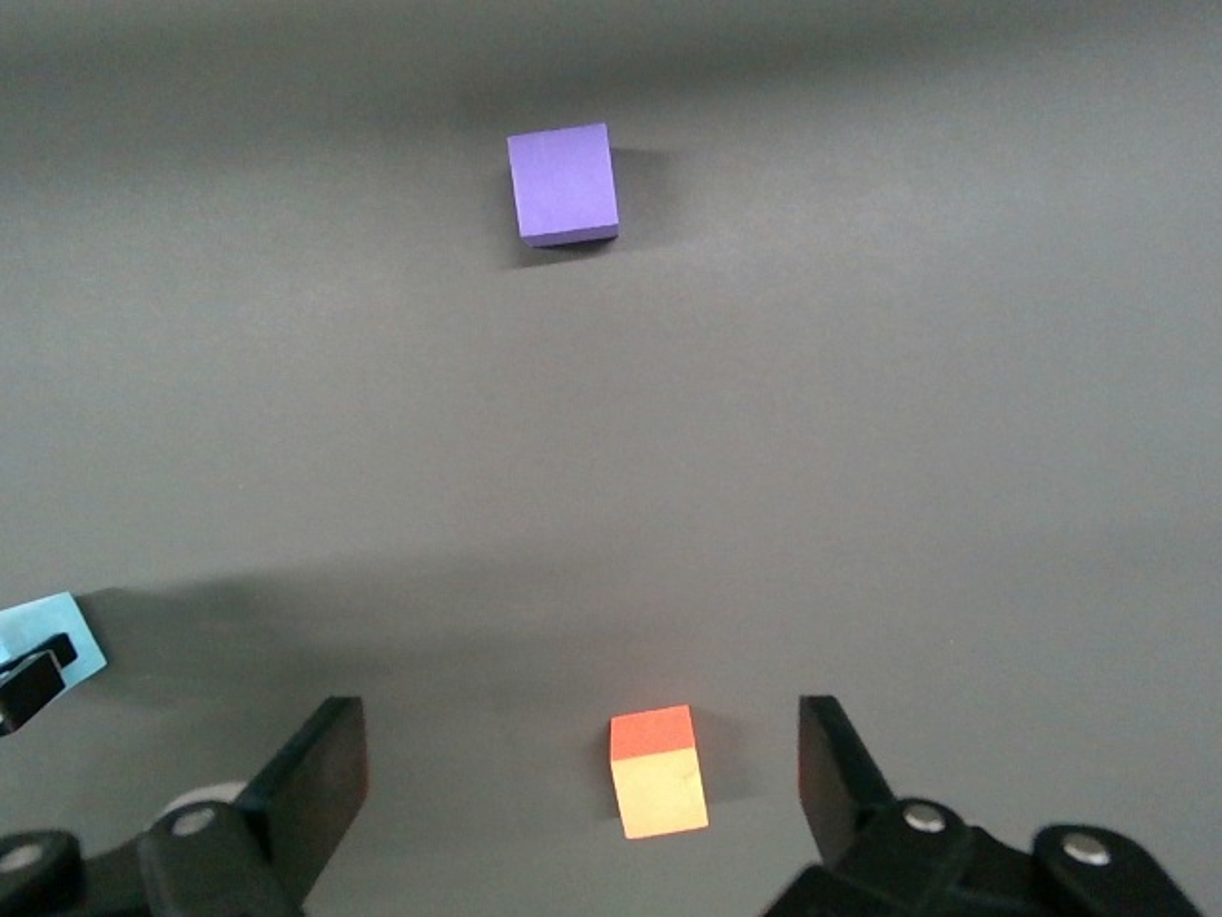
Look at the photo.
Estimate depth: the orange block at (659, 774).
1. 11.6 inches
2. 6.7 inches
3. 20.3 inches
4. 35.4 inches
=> 3.
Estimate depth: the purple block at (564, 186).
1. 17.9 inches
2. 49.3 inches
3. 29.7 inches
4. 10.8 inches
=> 1.
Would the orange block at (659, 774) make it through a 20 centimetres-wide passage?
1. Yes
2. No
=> 1.
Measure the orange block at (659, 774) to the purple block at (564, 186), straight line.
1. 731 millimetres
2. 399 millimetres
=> 2.
